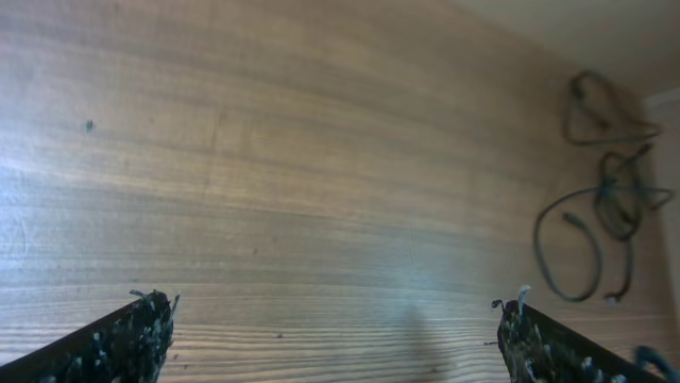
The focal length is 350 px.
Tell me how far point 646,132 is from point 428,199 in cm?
70.1

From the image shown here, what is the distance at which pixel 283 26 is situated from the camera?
43.3 centimetres

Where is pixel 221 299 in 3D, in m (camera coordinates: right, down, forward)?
(-0.120, 0.108, 0.346)

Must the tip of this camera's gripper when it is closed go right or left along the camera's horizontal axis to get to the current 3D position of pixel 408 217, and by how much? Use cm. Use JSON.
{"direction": "right", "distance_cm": 9.2}

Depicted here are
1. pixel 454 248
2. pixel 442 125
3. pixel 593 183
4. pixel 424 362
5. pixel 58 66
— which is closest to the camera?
pixel 58 66

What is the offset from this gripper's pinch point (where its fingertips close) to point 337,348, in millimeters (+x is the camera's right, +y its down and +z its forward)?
(-3, 143, 294)

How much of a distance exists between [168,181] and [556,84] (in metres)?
0.715

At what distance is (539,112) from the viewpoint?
0.636 m

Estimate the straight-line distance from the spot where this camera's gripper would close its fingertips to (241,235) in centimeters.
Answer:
29.0

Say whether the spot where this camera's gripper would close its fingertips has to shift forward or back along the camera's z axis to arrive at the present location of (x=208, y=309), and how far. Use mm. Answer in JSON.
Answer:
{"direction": "forward", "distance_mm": 244}

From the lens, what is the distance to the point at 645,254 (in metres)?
0.709

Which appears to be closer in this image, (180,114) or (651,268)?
(180,114)

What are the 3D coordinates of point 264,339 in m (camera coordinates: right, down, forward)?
(-0.080, 0.153, 0.357)

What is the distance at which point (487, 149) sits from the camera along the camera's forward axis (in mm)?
556

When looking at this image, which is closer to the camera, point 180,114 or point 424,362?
point 180,114

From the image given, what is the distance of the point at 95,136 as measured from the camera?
1.061 feet

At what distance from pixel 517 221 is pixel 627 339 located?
33.7cm

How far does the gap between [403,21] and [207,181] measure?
0.380 m

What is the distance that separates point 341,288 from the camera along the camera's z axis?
0.404 meters

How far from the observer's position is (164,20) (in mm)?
370

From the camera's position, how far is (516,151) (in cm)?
58.7

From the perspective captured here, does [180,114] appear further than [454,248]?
No

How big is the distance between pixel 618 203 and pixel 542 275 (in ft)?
0.984

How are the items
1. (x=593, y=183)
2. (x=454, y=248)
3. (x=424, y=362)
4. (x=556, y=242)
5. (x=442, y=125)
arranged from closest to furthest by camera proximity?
1. (x=424, y=362)
2. (x=454, y=248)
3. (x=442, y=125)
4. (x=556, y=242)
5. (x=593, y=183)

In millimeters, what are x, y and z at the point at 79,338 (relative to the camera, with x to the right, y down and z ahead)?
(-50, 28, 65)

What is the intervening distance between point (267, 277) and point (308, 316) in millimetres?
65

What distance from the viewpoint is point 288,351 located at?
365 mm
